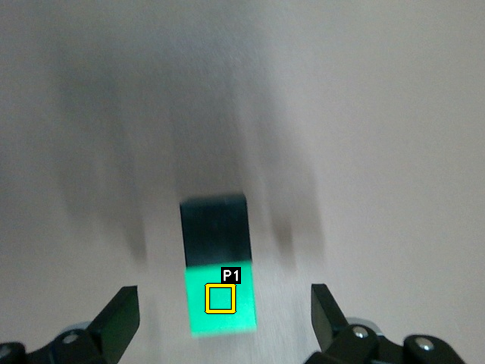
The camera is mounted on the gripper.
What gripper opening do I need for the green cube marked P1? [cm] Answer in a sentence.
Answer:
The green cube marked P1 has a width of 3.1 centimetres.
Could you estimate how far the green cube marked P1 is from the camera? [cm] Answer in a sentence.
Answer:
The camera is separated from the green cube marked P1 by 14.0 centimetres.
